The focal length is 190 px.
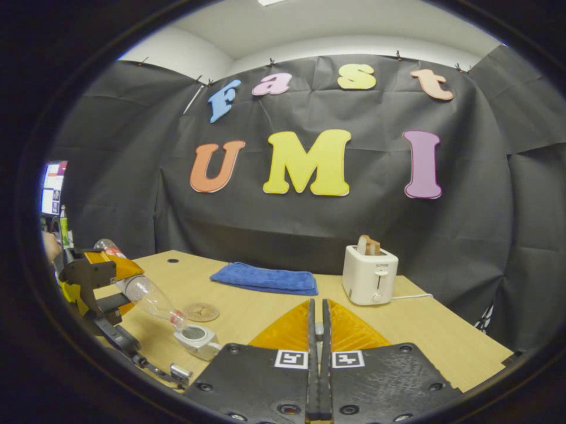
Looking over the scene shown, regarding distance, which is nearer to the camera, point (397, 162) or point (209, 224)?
point (397, 162)

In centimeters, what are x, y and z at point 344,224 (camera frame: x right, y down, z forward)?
(22.5, 4.8, 69.2)

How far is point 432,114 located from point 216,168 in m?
1.008

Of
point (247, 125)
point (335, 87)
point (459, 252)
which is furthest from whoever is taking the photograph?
point (247, 125)

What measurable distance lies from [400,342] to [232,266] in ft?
2.271

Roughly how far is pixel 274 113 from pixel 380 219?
714mm

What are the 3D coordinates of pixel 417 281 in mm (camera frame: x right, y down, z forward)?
(509, 298, 569)

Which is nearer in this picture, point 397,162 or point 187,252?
point 397,162

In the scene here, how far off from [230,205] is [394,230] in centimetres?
69.6

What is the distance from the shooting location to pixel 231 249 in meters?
0.874

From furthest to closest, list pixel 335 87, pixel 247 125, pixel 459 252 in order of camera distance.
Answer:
pixel 247 125 > pixel 335 87 > pixel 459 252

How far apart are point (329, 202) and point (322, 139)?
293 mm

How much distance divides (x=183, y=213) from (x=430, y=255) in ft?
3.790

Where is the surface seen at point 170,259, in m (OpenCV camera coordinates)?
(-0.570, 0.247, 0.823)

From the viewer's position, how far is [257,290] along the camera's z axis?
1.902 ft

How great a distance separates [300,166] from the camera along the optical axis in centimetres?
76.2

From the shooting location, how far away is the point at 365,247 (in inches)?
20.76

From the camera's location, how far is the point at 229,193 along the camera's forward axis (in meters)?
0.874

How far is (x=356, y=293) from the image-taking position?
17.88 inches

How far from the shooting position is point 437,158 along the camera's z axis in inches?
20.87

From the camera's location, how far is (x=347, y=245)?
696 mm

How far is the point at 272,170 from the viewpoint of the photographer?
814 mm

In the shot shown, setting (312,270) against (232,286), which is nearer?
(232,286)
